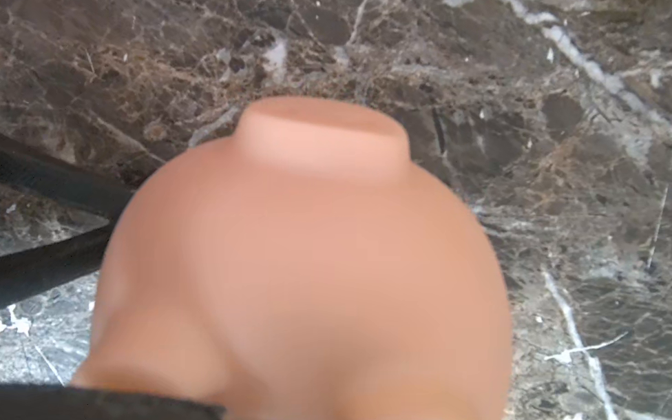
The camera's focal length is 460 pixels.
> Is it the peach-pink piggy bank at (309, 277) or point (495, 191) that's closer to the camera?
peach-pink piggy bank at (309, 277)
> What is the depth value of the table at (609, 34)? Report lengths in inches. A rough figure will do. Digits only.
8
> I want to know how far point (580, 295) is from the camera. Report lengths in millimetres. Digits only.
204
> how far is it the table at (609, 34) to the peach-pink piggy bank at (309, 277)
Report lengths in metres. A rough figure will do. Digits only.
0.18
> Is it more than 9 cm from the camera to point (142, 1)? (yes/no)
yes
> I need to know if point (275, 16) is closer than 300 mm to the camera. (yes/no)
yes
